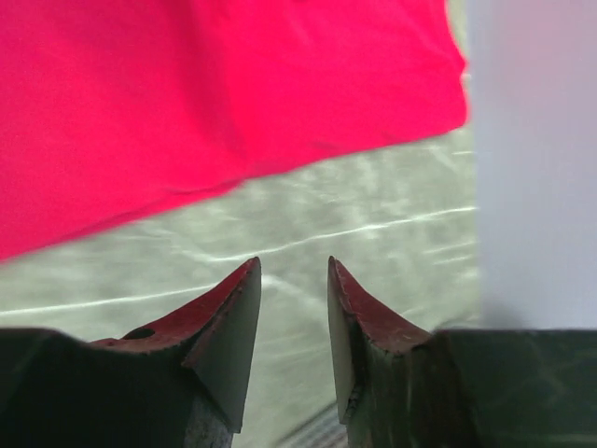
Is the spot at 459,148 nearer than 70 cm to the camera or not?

Yes

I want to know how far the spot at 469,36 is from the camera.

It's 35.7 cm away.

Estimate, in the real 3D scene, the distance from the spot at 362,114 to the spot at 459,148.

~14.8 cm

